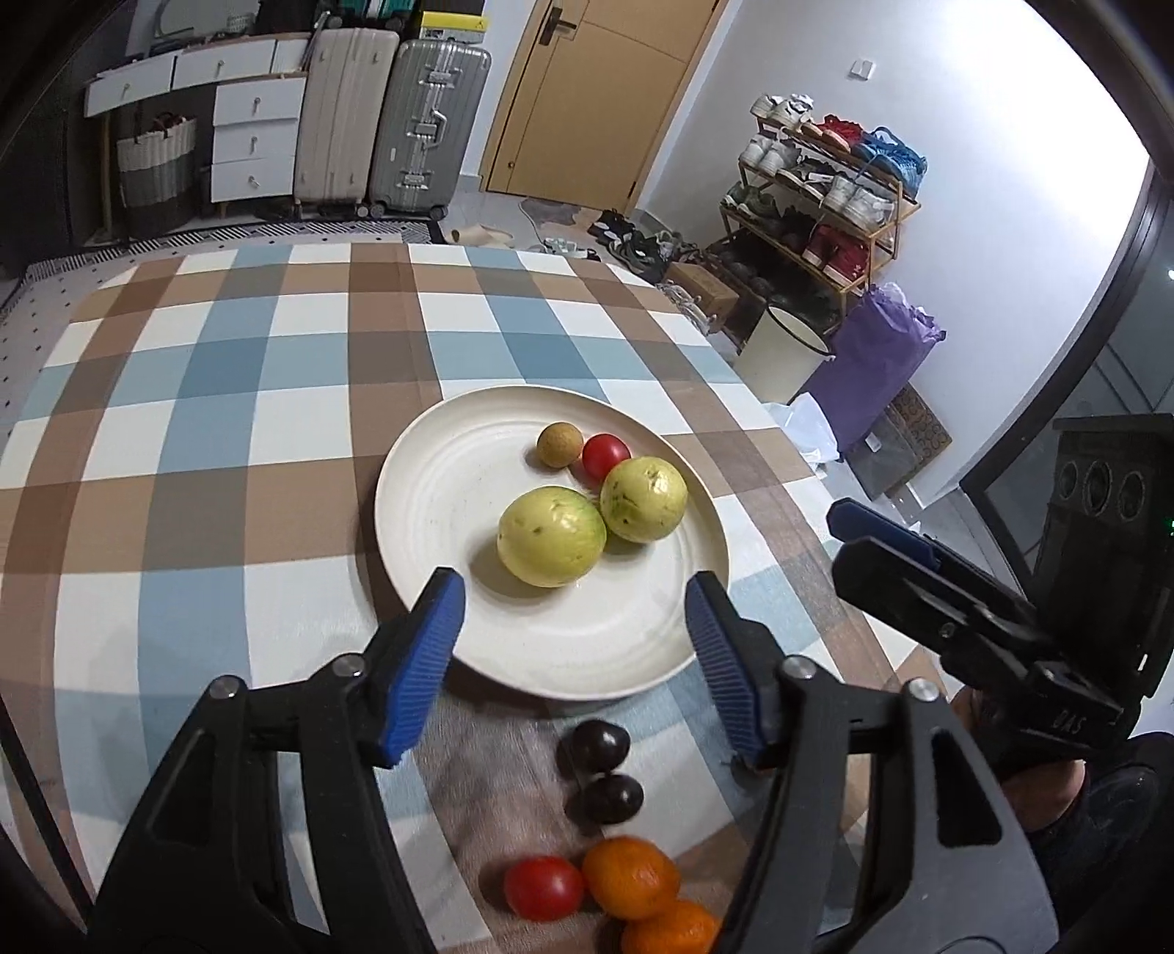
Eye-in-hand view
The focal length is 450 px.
**Would a 1 centimetre slot accommodate the small brown longan at (560, 445) widthwise? Return JSON.**
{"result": false}

**Which one is more distant from the lens: the cream plate at (441, 514) or the small brown longan at (560, 445)? Return JSON.**
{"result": "small brown longan"}

**Depth to the checked worktop at (221, 382), please. I need it in centimetres. Return JSON.**
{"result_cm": 25.4}

**Kindly provide the distance between the small brown longan at (560, 445) and the red tomato at (606, 456). I need it in centimetres. Return JSON.**
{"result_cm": 3.1}

